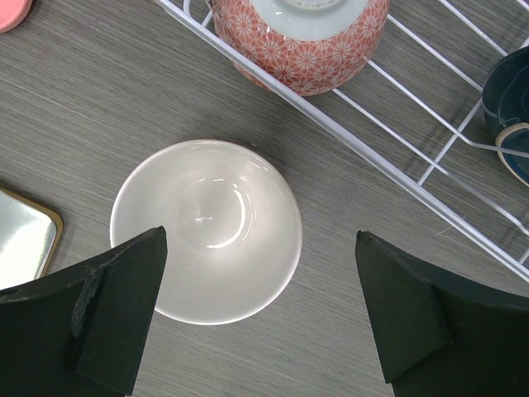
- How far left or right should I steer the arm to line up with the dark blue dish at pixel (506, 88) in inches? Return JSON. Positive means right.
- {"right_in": 5.6}
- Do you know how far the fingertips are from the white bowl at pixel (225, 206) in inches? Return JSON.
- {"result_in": 4.2}
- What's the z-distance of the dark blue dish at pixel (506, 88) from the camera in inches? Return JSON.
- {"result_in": 7.3}
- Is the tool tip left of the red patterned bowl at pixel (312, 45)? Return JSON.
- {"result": true}
